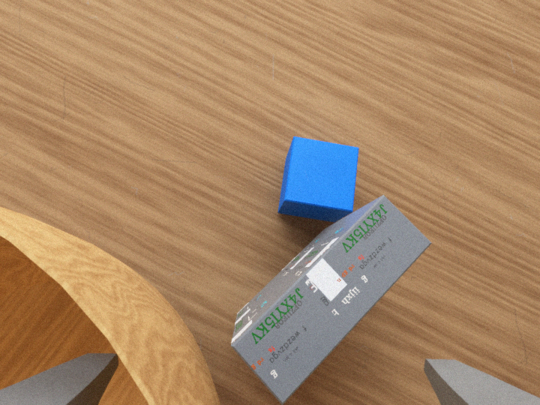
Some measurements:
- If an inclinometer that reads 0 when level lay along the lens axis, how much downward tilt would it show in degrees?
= 77
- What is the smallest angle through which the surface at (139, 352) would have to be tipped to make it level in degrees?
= 90
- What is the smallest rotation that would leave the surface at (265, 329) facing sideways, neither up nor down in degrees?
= 90
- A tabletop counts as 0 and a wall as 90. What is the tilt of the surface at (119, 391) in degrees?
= 0
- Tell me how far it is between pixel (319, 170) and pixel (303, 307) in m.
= 0.11
